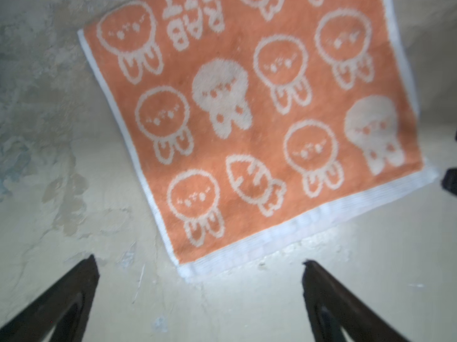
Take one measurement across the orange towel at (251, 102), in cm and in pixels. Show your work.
Actual size ≈ 26.9 cm
Edges: (130, 153), (399, 41)
Apparent size = √((399 − 130)² + (153 − 41)²) = 291 px
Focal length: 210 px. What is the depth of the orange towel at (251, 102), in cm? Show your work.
Distance = focal length × actual size / apparent size = 210 × 26.9 / 291 = 19.4 cm
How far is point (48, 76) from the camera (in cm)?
20.1
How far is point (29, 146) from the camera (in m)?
0.204
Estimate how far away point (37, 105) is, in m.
0.202
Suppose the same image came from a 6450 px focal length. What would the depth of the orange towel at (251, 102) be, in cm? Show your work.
Distance = focal length × actual size / apparent size = 6450 × 26.9 / 291 = 596.2 cm
